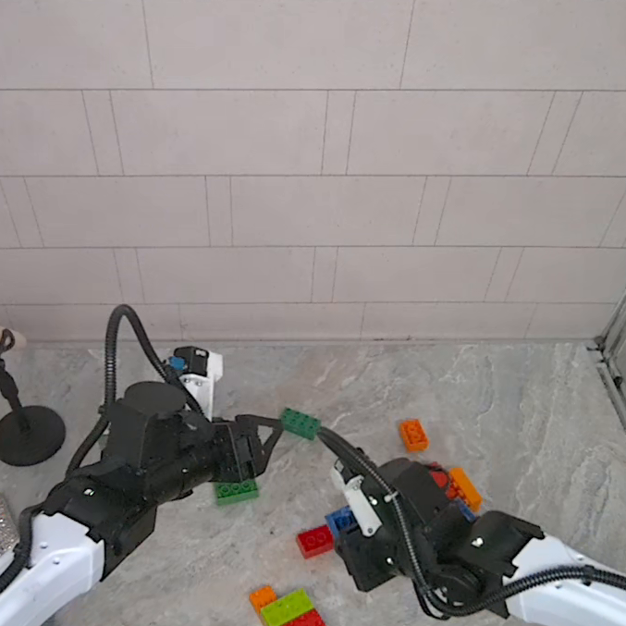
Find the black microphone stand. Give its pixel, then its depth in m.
(29, 435), 1.066 m
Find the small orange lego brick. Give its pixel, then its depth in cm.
(415, 440), 106.4 cm
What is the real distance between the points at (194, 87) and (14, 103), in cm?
24.5
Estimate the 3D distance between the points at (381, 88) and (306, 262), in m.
0.303
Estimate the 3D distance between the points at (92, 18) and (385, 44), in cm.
36.4
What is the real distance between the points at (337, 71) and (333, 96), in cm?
3.4
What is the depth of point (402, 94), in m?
0.910
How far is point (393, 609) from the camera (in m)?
0.905
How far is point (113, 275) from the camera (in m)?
1.131
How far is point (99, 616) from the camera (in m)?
0.890
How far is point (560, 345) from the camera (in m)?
1.210
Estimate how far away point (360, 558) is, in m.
0.731
